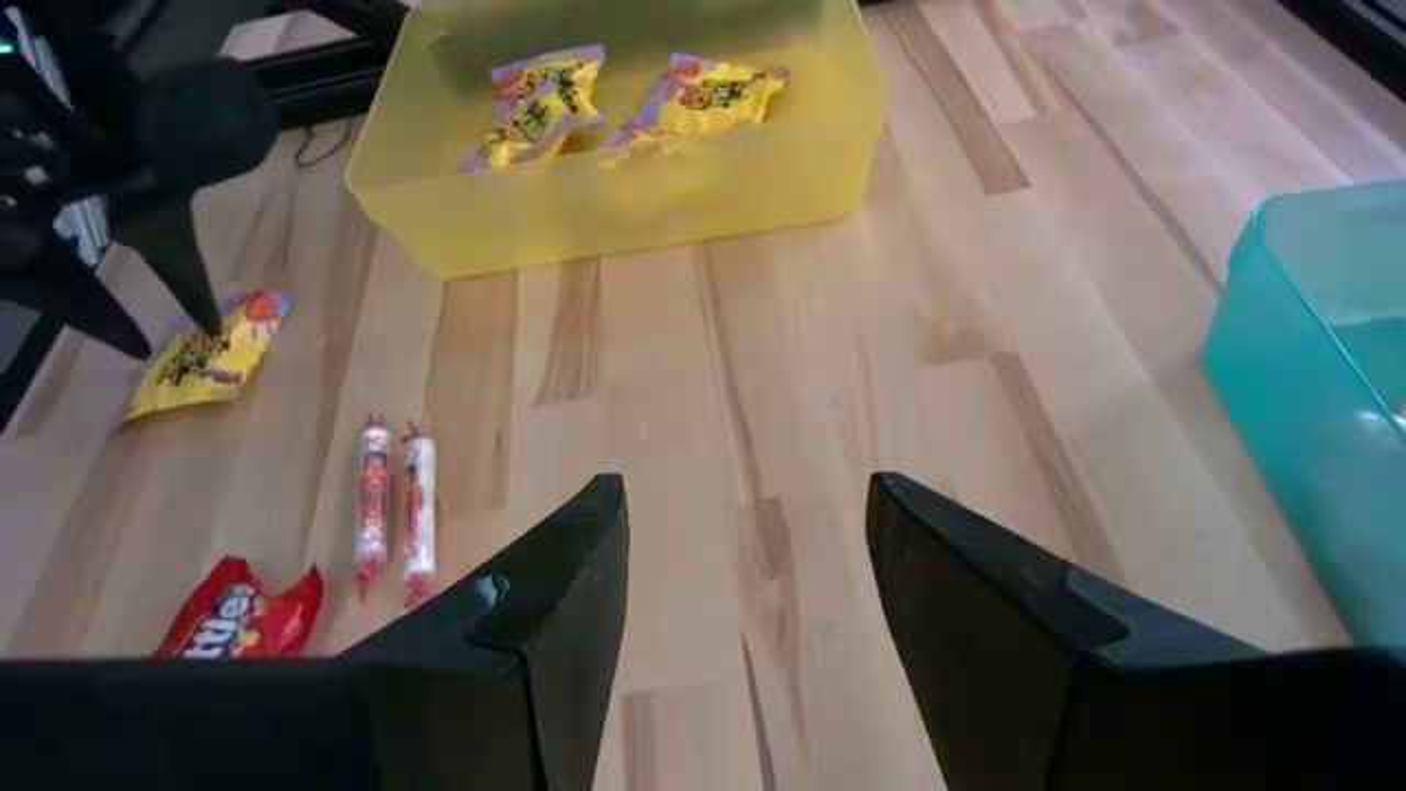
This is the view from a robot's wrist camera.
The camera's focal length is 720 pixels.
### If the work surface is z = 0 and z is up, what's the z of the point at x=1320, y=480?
It's 26 millimeters up.

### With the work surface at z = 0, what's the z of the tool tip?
I'd estimate 151 millimeters.

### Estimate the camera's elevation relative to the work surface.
It's 251 millimeters up.

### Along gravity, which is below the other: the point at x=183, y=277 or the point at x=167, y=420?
It's the point at x=167, y=420.

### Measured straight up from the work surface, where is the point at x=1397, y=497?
Its height is 49 millimeters.

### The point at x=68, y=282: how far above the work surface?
It's 65 millimeters up.

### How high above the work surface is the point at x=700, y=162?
It's 49 millimeters up.

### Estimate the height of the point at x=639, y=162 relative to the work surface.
It's 54 millimeters up.

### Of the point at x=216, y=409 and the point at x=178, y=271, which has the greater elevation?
The point at x=178, y=271 is higher.

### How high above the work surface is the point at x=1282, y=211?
It's 64 millimeters up.

